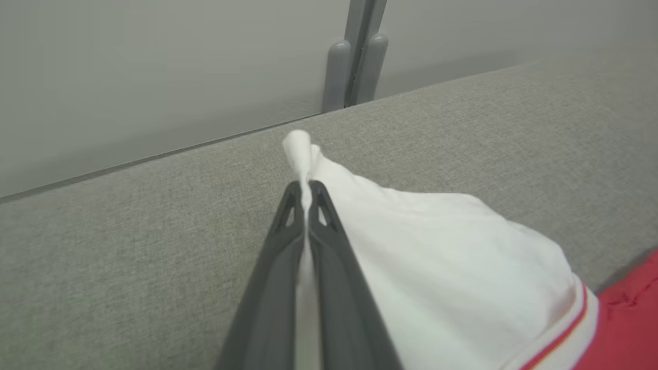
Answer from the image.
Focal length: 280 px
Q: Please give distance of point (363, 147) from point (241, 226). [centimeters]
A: 9.6 centimeters
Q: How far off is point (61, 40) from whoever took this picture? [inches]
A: 9.8 inches
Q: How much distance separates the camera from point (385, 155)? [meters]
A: 0.189 meters
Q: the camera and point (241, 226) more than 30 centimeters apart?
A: no
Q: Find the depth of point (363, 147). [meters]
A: 0.193 meters
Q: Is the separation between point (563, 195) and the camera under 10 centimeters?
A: no
